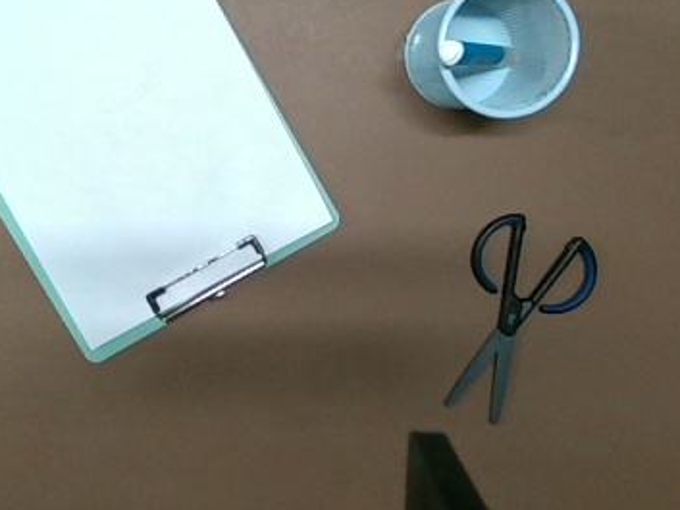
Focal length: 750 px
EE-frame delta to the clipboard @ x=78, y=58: Left by 10.8 centimetres, then up by 10.3 centimetres, then forward by 40.5 centimetres
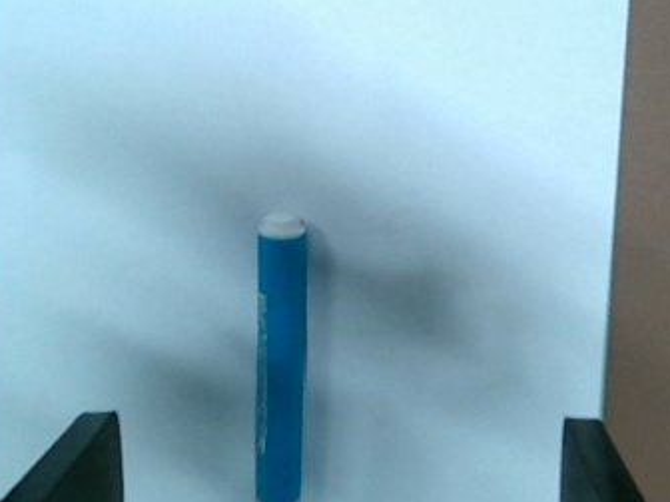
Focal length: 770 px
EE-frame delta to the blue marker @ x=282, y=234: Left by 2.7 centimetres, then up by 2.5 centimetres, then forward by 9.2 centimetres
